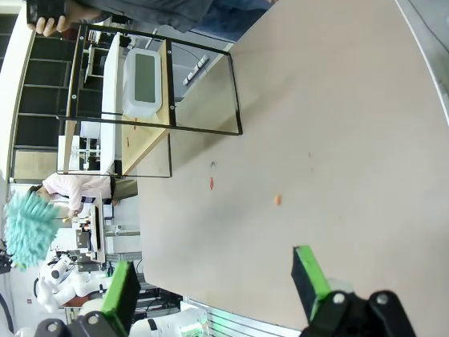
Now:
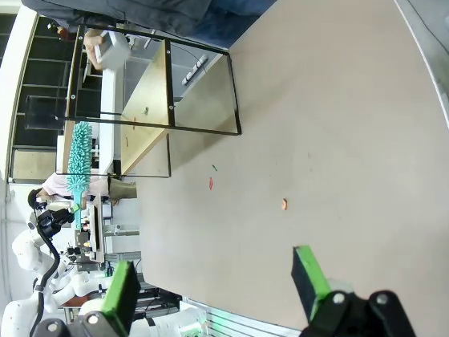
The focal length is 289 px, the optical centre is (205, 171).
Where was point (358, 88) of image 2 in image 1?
[359, 88]
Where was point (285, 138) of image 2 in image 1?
[286, 138]
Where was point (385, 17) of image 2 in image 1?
[386, 17]
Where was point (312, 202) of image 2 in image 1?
[313, 202]
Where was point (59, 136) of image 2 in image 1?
[60, 136]
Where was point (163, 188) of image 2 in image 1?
[164, 188]
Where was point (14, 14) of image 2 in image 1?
[16, 14]
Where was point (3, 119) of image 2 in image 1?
[4, 120]
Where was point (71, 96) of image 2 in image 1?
[72, 96]
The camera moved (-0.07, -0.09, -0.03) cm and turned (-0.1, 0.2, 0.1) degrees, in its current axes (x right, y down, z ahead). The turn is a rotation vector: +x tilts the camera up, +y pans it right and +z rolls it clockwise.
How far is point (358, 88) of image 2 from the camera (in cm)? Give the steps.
Same point in image 1: (359, 88)
Lens distortion: too large to triangulate
Estimated depth ≈ 34.6 cm
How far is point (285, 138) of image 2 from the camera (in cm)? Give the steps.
Same point in image 1: (286, 138)
Lens distortion: small
With the camera's turn undone = (286, 138) rotated by (0.1, -0.2, -0.1) degrees = (285, 137)
Disparity in y = 137 - 138 = -1 px, too small to triangulate
Estimated depth ≈ 47.6 cm
